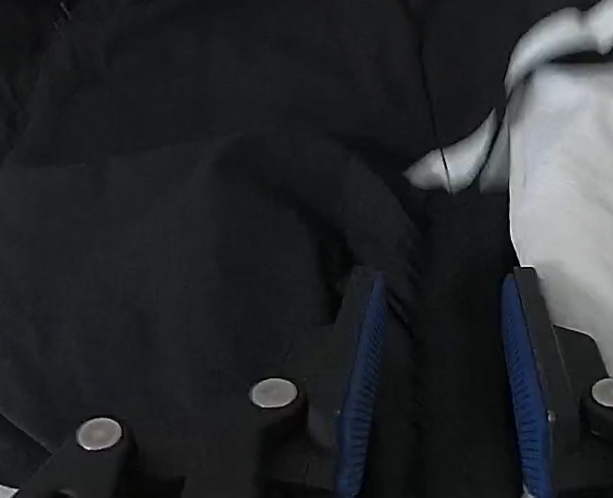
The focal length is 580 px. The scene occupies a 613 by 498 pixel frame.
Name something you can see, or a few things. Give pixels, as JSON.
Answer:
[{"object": "black sleeve", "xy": [207, 250]}]

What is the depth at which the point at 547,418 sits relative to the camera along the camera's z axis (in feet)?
0.242

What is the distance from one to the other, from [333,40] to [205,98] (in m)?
0.069

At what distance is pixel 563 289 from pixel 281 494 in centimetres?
10.3

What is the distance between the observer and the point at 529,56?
7.69 inches

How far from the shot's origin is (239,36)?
0.286m

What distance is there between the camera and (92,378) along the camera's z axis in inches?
7.47

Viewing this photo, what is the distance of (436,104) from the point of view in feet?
0.732

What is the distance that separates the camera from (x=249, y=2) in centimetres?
29.1

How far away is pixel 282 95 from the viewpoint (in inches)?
10.19

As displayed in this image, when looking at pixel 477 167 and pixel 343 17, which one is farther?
pixel 343 17

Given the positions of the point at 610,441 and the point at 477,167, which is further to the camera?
the point at 477,167

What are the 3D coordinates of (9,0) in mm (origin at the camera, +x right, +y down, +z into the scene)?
(-227, -162, 354)

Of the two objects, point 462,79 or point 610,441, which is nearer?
point 610,441

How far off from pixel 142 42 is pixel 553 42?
0.751 feet

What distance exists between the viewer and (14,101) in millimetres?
352

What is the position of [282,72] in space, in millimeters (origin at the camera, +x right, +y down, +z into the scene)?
(-13, -83, 266)

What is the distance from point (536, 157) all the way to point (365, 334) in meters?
0.101
